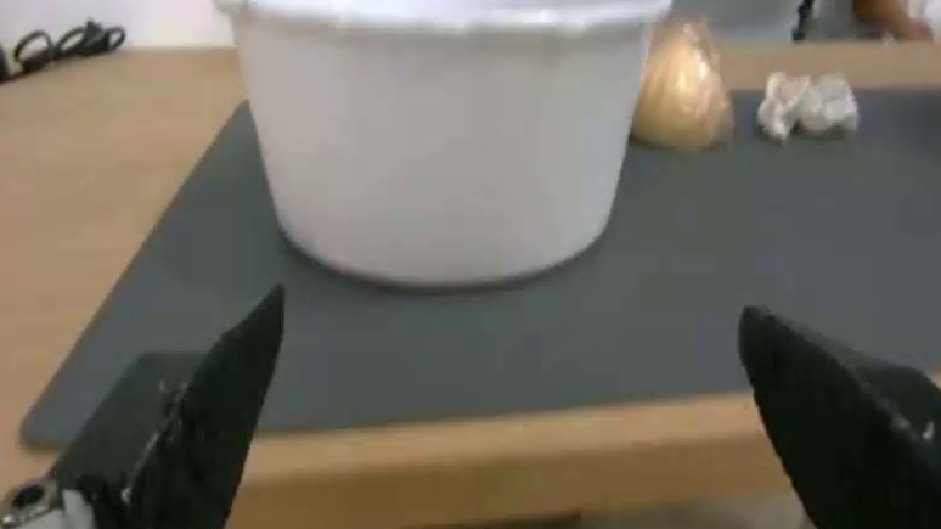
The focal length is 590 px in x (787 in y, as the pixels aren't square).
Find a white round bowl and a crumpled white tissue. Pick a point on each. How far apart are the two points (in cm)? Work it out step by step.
White round bowl: at (441, 114), depth ≈ 23.1 cm
Crumpled white tissue: at (810, 105), depth ≈ 45.6 cm
Offset in the image plane ≈ 28.6 cm
Depth offset = 45.6 − 23.1 = 22.5 cm
Total distance = √(offset in the image plane² + depth offset²) = √(28.6² + 22.5²) = 36.4 cm
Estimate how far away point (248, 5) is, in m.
0.229
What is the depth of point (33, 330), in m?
0.259
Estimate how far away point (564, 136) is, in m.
0.254
